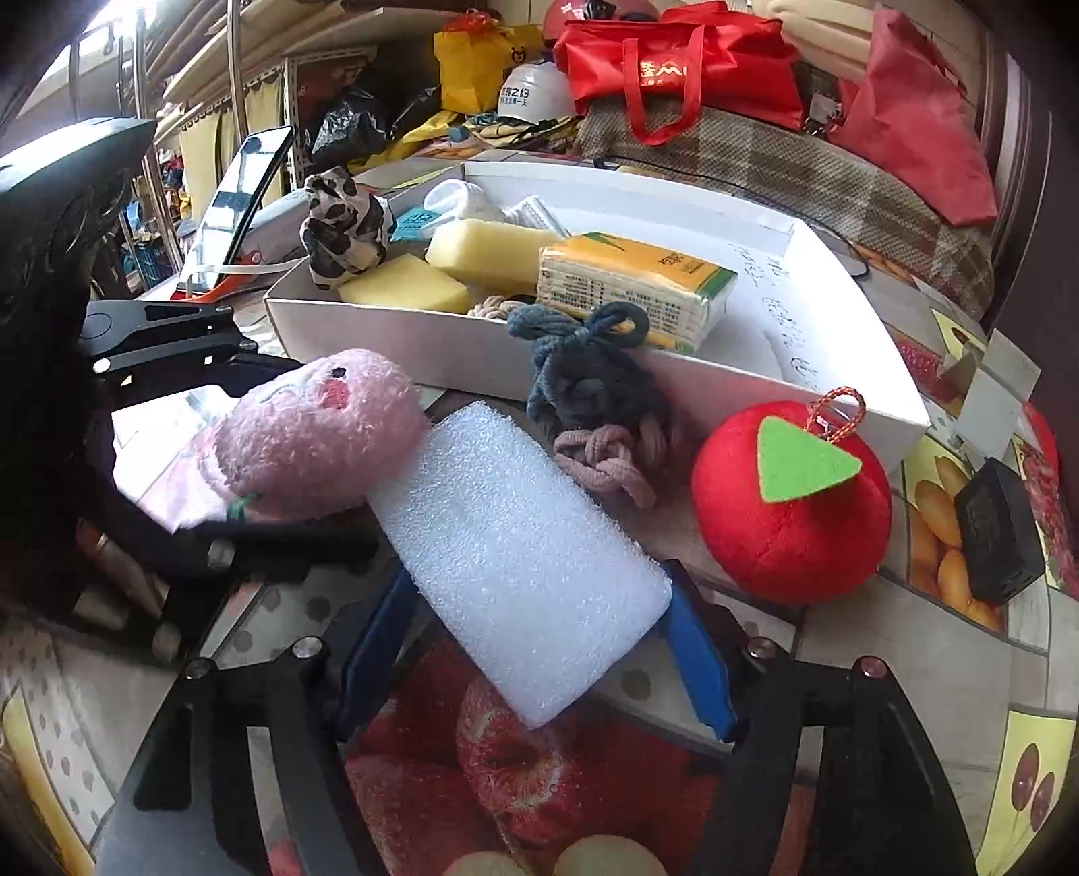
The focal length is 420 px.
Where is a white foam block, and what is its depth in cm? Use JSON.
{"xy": [519, 552], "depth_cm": 10.5}
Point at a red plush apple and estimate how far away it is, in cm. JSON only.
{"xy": [789, 498], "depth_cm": 7.6}
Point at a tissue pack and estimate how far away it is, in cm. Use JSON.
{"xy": [634, 284], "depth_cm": 14.0}
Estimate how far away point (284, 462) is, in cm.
9.9
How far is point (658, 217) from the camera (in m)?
0.293
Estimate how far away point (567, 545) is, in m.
0.106
